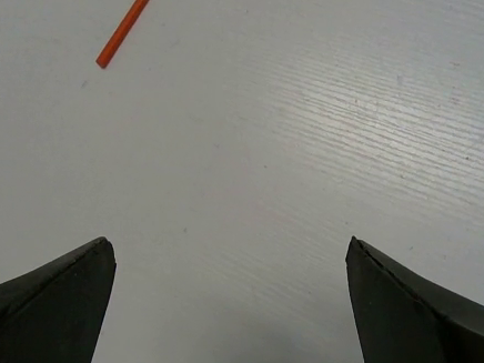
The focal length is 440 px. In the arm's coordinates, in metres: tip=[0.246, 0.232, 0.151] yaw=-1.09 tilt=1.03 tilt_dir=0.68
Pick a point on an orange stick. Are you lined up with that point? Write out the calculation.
Orange stick: pixel (122, 29)
Where the gripper would land if it went straight down: (305, 250)
Error right in the picture ≈ -0.136 m
Error up in the picture ≈ 0.166 m
Picture right, in the arm's axes = (cos(yaw), sin(yaw)) = (cos(-1.09), sin(-1.09)) = (0.462, -0.887)
Picture up, in the arm's axes = (-sin(yaw), cos(yaw)) = (0.887, 0.462)
Move = error right × picture right + error up × picture up = -0.136 × (0.462, -0.887) + 0.166 × (0.887, 0.462) = (0.084, 0.197) m
Goal = tip + move = (0.246, 0.232) + (0.084, 0.197) = (0.330, 0.429) m
Distance to move = √(0.084² + 0.197²) = 0.214 m
Lined up (within 0.02 m)? 0.214 ≥ 0.02, so no
